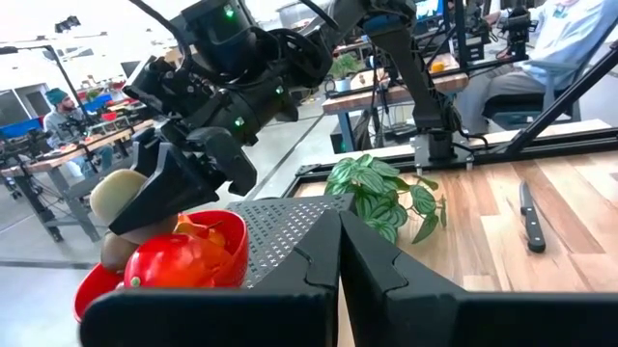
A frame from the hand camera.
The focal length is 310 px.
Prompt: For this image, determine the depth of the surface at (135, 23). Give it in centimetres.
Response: 494.6cm from the camera.

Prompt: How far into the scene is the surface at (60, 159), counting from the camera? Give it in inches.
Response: Looks like 118.7in.

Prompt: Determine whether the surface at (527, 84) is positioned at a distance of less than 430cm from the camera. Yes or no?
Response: yes

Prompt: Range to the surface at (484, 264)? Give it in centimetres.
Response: Maybe 44.3cm.

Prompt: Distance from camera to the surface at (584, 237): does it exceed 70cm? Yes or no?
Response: no

